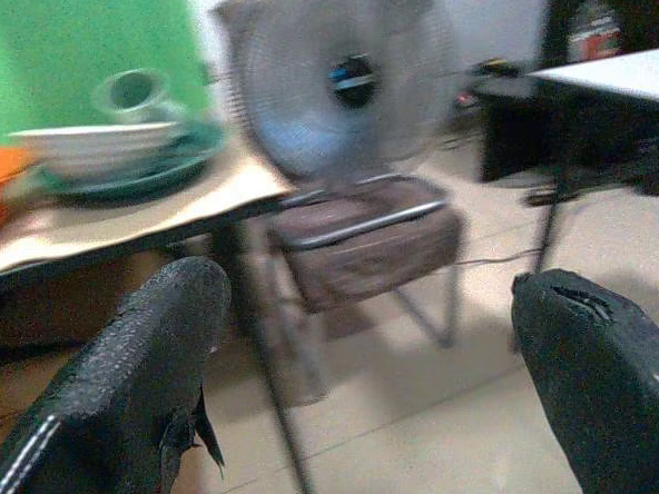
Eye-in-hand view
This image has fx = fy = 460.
Give the depth of the green cup at (133, 90) relative to the camera. Answer in mm. No need to be exact.
Answer: approximately 559 millimetres
So how much further back is pixel (344, 399) than pixel (313, 51), then, in mm? No need to be exact.
Answer: approximately 212 millimetres
Depth reading at pixel (364, 388), in mm? No need to be exact.
Answer: approximately 999 millimetres
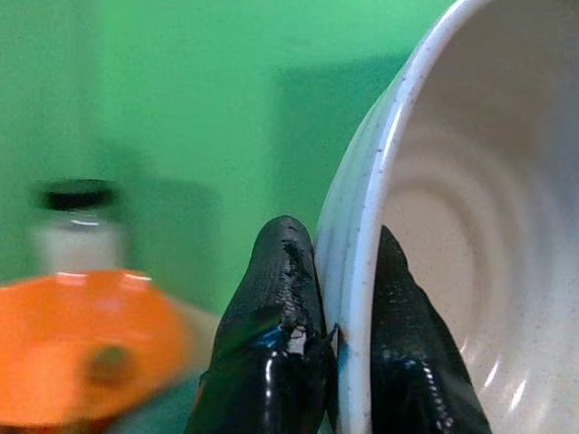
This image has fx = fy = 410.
Give the depth of the white bowl at (471, 229) relative to the camera. Answer in mm. No need to be exact.
Answer: approximately 146 millimetres
So how much further back is pixel (556, 180) than pixel (298, 263), then, in mm? No need to be exact.
Answer: approximately 73 millimetres
Depth reading at pixel (523, 302), in mm? No need to be exact.
Answer: approximately 155 millimetres
